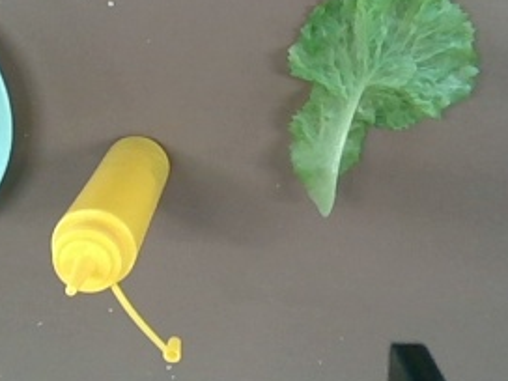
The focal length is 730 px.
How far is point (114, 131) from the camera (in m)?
0.524
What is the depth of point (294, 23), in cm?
49.5
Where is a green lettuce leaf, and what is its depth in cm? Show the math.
Position in the image: (385, 51)
Endpoints: (291, 136), (452, 0)
Size in pixels = √((452 − 291)² + (136 − 0)²) = 211 px
Real size ≈ 14.0 cm
Depth = focal length × real size / size in pixels = 730 × 14.0 / 211 = 48.4 cm
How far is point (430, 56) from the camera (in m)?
0.481
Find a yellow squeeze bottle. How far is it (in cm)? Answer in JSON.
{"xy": [99, 234], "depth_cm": 38.5}
